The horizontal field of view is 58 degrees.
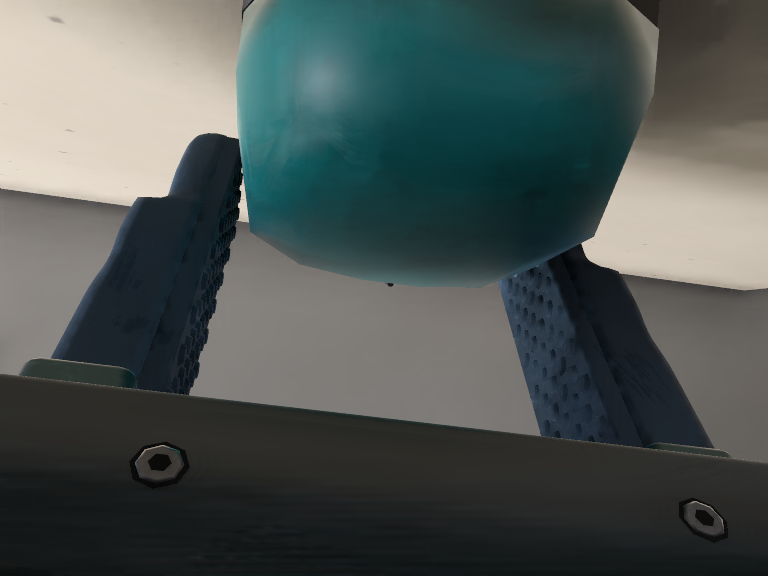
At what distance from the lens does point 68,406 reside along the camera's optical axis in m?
0.061

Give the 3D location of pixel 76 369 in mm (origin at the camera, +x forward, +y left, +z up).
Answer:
(77, 35, -9)

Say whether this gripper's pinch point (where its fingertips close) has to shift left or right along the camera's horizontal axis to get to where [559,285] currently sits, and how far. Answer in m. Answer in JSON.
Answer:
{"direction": "right", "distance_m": 0.032}

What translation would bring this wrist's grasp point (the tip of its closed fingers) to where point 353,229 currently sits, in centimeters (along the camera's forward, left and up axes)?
(-6.1, 0.2, -1.1)

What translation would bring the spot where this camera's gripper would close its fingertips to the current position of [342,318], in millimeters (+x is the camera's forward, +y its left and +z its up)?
(247, 22, -37)

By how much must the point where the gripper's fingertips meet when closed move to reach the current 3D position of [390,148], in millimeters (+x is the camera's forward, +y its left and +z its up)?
(-75, -3, -3)

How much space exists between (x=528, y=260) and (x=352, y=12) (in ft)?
0.144

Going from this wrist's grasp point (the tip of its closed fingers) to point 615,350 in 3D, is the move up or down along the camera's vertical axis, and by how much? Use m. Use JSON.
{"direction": "down", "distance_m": 0.028}

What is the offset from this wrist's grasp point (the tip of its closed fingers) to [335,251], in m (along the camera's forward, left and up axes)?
(-0.049, 0.005, -0.013)

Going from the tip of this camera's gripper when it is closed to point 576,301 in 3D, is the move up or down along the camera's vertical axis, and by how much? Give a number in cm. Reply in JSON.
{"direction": "down", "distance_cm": 2.1}

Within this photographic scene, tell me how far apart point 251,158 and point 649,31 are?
5.1cm

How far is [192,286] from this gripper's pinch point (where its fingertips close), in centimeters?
6.1

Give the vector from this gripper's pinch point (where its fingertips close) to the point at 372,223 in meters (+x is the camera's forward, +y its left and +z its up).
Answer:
(-0.063, 0.000, -0.011)

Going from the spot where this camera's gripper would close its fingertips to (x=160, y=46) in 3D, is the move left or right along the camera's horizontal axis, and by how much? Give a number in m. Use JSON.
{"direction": "left", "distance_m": 0.048}

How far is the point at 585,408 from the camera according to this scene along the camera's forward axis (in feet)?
0.330

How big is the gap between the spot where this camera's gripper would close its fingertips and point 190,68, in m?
0.058

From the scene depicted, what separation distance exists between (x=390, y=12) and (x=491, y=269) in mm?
46

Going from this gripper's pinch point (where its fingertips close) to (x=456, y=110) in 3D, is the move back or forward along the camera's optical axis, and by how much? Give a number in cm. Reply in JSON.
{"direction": "back", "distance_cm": 7.8}

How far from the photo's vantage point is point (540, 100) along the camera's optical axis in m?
0.074

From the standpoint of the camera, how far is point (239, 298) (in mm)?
392
